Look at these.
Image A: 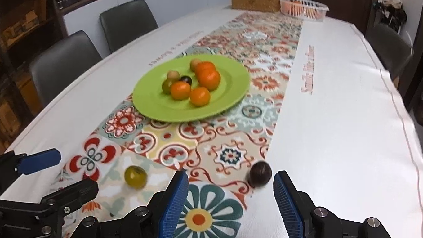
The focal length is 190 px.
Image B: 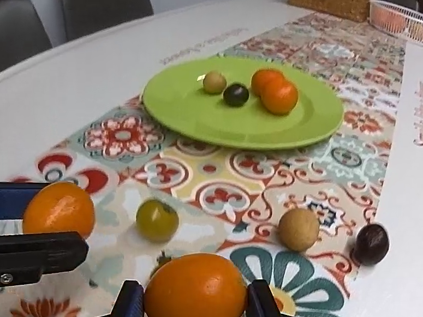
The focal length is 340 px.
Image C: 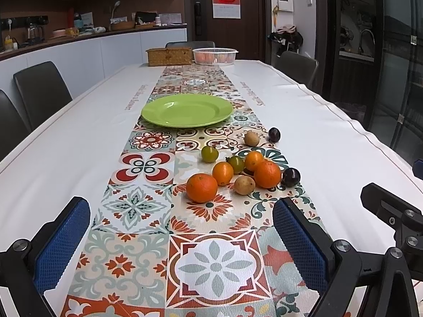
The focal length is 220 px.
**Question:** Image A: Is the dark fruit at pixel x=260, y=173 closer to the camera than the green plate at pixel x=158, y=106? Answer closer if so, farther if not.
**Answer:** closer

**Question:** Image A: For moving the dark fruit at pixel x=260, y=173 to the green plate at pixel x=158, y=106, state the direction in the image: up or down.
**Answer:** up

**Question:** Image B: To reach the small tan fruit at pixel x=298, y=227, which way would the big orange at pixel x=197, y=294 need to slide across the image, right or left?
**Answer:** right

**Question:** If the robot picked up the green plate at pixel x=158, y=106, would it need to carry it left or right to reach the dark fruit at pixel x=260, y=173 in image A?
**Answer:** right

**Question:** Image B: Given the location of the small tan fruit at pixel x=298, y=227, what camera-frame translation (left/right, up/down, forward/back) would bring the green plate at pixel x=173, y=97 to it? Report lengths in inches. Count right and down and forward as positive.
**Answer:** (+3.6, +5.2, -6.1)

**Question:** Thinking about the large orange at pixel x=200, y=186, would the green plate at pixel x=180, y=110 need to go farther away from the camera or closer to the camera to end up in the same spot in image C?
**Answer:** closer

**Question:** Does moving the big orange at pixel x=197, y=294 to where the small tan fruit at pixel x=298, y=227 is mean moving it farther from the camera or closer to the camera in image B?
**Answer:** farther

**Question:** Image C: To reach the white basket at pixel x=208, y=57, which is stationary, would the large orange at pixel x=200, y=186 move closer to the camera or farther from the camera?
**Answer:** farther

